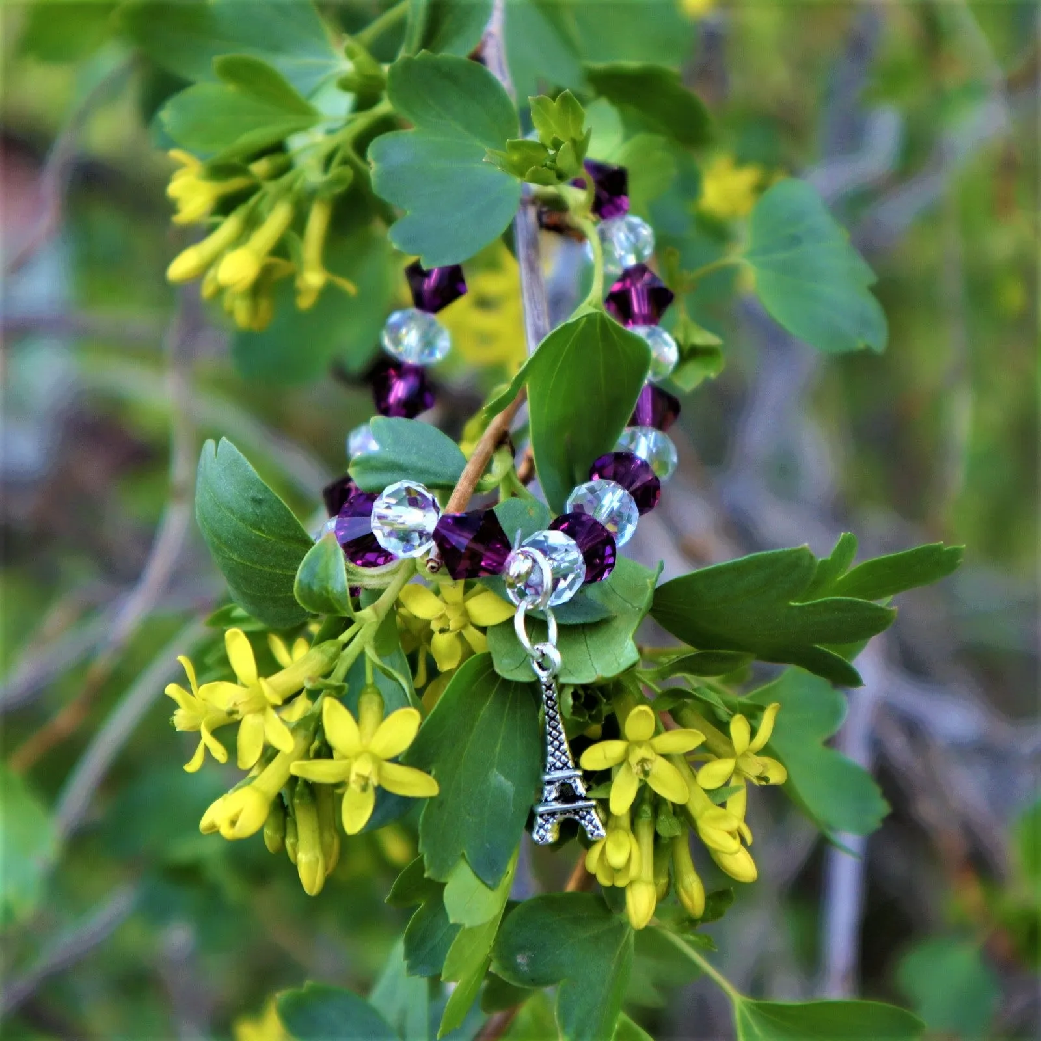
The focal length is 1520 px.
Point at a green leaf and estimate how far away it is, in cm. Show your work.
Pixel: (768, 612)
Endpoints: (655, 591), (886, 627)
Size in the image = sqrt((886 - 655)^2 + (627 - 591)^2) = 234 px
Physical size: about 2.6 cm
Depth = focal length * physical size / size in the image = 1520 * 2.6 / 234 = 16.9 cm
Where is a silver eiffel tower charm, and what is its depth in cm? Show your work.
Pixel: (557, 747)
Endpoints: (526, 604), (555, 839)
Size in the image = sqrt((555 - 526)^2 + (839 - 604)^2) = 237 px
Physical size: about 2.6 cm
Depth = focal length * physical size / size in the image = 1520 * 2.6 / 237 = 16.7 cm
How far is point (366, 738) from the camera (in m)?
0.158
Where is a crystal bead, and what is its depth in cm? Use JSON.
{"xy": [534, 572], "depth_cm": 16.4}
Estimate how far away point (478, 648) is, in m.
0.171
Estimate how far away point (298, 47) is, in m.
0.223
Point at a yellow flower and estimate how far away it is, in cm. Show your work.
Pixel: (367, 757)
Endpoints: (364, 690), (364, 825)
Size in the image = 825 - 690 = 135 px
Physical size: about 1.4 cm
Depth = focal length * physical size / size in the image = 1520 * 1.4 / 135 = 15.8 cm
